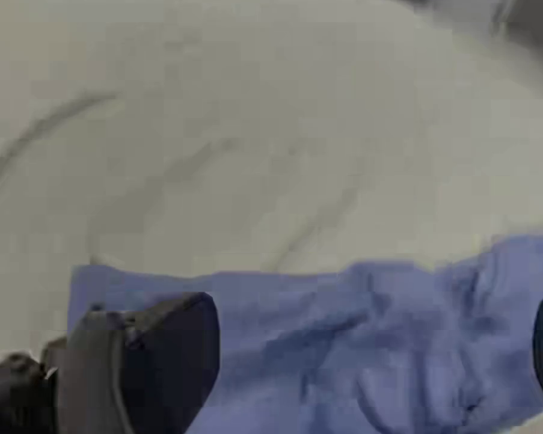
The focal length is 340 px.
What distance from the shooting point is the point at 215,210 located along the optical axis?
264mm

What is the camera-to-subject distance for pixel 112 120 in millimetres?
300

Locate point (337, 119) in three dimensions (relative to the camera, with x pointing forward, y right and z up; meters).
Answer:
(0.383, 0.075, 0.113)

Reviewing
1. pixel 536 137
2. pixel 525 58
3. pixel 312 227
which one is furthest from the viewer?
pixel 525 58

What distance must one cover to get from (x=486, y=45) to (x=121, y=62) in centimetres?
120.2

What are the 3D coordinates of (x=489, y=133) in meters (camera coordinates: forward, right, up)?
(0.462, 0.350, 0.127)

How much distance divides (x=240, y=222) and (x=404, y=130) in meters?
0.266

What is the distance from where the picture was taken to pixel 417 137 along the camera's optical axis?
399mm

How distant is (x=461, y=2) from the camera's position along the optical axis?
2.222 meters

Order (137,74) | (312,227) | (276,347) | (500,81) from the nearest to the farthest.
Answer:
(276,347) → (312,227) → (137,74) → (500,81)

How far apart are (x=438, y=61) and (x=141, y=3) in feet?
2.088

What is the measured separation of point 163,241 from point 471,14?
309.6 centimetres

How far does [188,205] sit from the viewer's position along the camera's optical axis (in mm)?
262

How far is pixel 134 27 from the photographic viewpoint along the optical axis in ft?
1.427

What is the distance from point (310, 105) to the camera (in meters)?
0.391

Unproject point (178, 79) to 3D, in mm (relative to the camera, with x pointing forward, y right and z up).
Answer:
(369, -114, 150)

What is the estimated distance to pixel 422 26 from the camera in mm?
851

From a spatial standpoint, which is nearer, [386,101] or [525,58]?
[386,101]

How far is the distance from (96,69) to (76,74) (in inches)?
1.02

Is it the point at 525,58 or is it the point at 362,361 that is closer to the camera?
the point at 362,361

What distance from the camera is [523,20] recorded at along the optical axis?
0.838 meters

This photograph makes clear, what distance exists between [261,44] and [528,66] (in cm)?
99.9

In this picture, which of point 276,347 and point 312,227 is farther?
point 312,227
